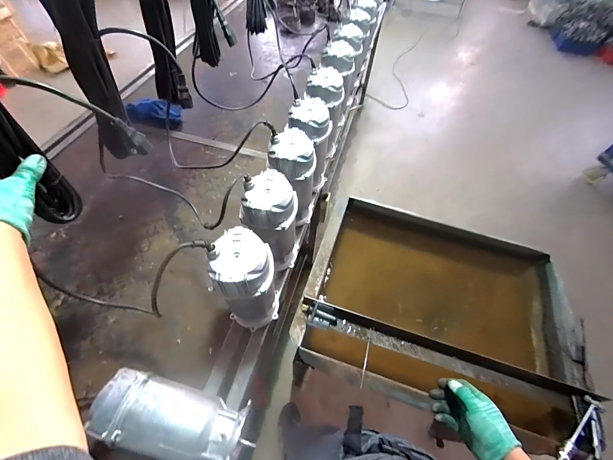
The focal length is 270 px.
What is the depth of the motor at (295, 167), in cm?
82.5
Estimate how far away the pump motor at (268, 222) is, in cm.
73.8
